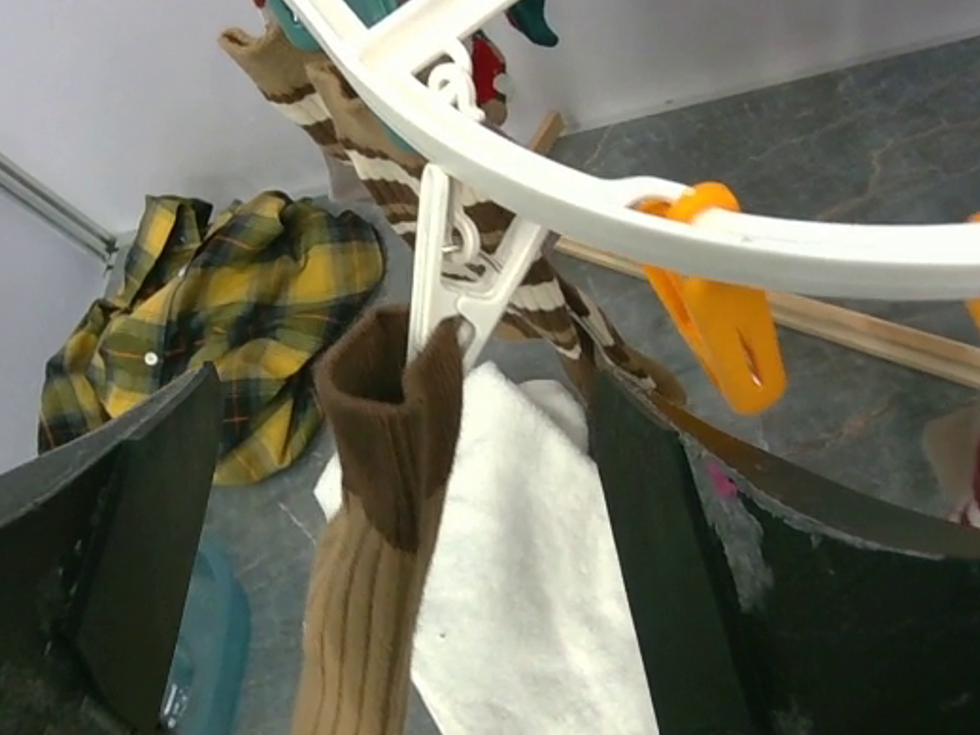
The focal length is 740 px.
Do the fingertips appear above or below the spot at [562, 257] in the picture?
below
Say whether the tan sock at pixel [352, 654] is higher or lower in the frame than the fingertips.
lower
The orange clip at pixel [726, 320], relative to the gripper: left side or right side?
right
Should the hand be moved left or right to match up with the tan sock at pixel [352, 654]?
left
